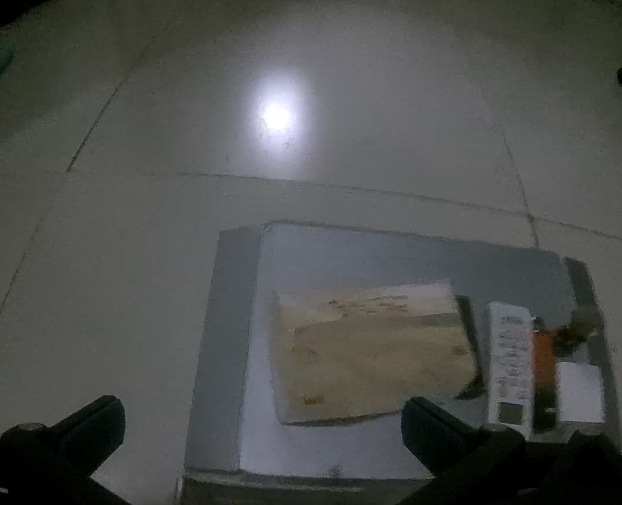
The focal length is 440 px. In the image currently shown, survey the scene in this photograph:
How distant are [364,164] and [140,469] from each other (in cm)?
38.4

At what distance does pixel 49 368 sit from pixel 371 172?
1.262ft

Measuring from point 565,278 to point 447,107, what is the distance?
29.8cm

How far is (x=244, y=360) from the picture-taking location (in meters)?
0.328

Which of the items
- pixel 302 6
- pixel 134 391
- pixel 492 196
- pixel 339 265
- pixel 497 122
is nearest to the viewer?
pixel 134 391

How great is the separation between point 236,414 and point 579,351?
1.065ft

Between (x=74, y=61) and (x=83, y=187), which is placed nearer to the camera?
(x=83, y=187)

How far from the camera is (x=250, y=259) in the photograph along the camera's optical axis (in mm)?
386

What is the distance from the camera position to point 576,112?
637 millimetres

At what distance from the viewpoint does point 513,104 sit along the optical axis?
2.004 feet

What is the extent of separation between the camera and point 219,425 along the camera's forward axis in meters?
0.294

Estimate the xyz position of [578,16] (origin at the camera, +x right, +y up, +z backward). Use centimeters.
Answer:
(87.5, 77.1, -103.9)

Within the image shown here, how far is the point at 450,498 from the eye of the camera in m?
0.068

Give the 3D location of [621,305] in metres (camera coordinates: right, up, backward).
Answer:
(0.363, -0.050, -0.404)

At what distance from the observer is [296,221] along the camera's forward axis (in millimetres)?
417

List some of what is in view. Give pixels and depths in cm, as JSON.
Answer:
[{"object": "tan paper-wrapped box", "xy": [370, 353], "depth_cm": 26.0}, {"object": "low grey table", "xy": [224, 361], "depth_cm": 32.6}, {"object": "white remote", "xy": [510, 364], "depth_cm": 32.6}, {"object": "white card", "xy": [580, 393], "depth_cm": 30.6}, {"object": "orange-and-black bar", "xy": [544, 373], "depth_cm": 32.0}]

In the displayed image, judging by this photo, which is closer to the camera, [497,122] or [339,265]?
[339,265]

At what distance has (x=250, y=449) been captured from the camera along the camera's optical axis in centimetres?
28.5
